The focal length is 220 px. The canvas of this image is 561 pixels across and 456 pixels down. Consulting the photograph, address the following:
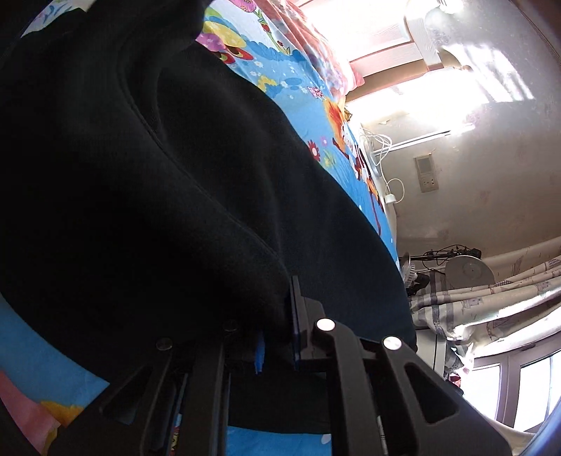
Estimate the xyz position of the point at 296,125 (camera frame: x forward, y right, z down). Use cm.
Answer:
(26.1, 2.2, -13.9)

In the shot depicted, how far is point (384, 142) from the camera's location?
0.72 meters

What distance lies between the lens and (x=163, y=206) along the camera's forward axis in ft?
0.24

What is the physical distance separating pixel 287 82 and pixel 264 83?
0.07m

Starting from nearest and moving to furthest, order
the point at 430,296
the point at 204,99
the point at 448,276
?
the point at 204,99
the point at 430,296
the point at 448,276

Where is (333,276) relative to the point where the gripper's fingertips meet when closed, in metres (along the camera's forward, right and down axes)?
(0.062, 0.050, 0.007)

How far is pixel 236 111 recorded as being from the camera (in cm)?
14.6

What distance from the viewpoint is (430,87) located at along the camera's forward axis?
50.5 centimetres

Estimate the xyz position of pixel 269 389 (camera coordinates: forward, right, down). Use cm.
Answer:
(11.3, -0.7, 10.2)

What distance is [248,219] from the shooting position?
0.14 metres

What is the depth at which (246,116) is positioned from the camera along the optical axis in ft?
0.50

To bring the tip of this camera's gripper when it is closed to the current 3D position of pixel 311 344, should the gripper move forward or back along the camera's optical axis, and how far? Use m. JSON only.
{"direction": "back", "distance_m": 0.062}

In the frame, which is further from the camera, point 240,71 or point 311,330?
point 240,71

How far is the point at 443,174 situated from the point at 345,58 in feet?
2.05

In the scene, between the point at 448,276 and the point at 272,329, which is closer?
the point at 272,329

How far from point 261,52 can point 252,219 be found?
1.008ft

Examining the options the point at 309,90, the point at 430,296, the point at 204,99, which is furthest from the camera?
the point at 430,296

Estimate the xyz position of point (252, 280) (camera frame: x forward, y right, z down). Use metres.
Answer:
(0.088, -0.011, 0.021)

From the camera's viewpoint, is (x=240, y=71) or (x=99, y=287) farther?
(x=240, y=71)

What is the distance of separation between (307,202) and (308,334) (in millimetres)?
132

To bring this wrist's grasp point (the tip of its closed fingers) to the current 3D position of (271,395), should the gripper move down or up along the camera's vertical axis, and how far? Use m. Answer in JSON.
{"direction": "down", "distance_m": 0.071}

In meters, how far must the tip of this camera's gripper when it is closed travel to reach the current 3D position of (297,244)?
0.05

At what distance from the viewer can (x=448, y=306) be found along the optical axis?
1.911 feet

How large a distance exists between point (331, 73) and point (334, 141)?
0.878 feet

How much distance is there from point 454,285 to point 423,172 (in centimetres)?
58.0

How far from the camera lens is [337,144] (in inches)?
14.21

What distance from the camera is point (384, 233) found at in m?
0.51
